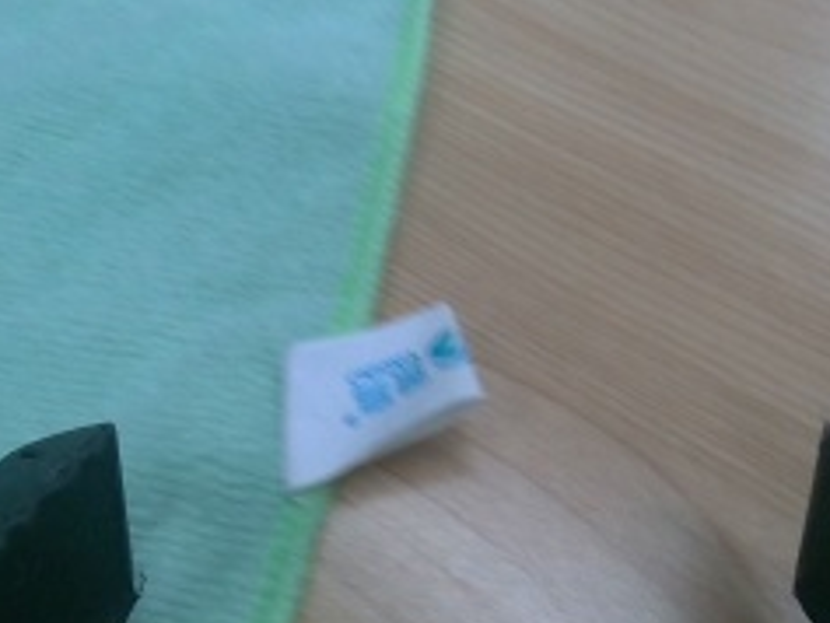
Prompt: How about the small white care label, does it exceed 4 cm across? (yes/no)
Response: No

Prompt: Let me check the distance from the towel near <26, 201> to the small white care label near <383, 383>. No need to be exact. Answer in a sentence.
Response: The estimated distance from the small white care label near <383, 383> to the towel near <26, 201> is 8 cm.

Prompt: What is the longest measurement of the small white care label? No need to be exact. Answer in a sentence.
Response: The estimated length of the small white care label is 3 cm.

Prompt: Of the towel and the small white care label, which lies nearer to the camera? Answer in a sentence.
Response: Depth-wise, of the towel and the small white care label, the nearer is the small white care label.

